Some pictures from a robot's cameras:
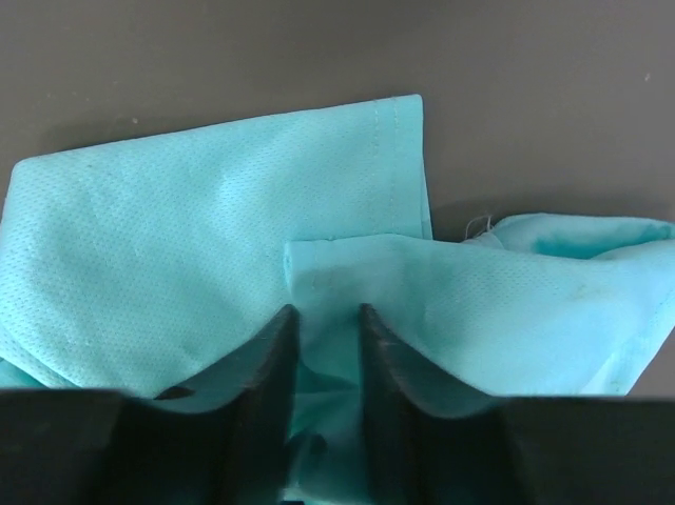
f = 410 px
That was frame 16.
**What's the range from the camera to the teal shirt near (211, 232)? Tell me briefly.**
Approximately 128 mm.

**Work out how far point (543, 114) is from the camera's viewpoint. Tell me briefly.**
Close to 140 mm.

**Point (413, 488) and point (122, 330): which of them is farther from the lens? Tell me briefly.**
Farther: point (122, 330)

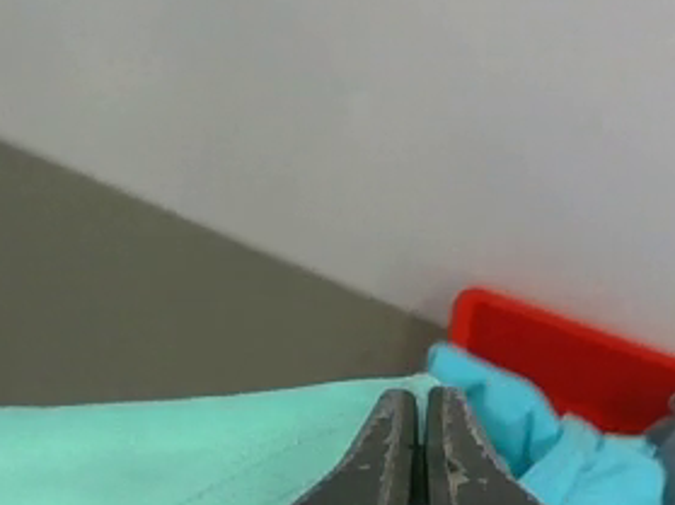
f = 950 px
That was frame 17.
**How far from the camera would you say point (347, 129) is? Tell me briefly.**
About 646 mm.

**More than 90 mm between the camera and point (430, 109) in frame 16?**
yes

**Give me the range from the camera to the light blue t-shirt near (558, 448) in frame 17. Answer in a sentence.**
The camera is 513 mm from the light blue t-shirt near (558, 448) in frame 17.

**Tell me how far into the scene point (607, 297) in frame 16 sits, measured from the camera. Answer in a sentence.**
I'd estimate 140 mm.

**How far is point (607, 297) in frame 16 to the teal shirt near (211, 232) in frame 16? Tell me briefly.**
Around 133 mm, point to point.

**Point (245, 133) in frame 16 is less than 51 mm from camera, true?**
no

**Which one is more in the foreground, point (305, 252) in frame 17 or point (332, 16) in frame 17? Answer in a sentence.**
Point (332, 16) in frame 17 is nearer the lens.

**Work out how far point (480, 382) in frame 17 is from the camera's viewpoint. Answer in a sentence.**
The camera is 521 mm from point (480, 382) in frame 17.

